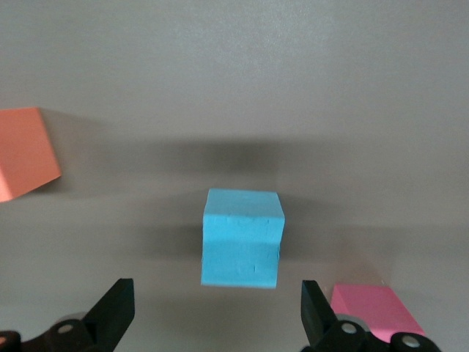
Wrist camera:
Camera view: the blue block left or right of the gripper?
right

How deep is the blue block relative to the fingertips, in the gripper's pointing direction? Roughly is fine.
Close to 4 cm.

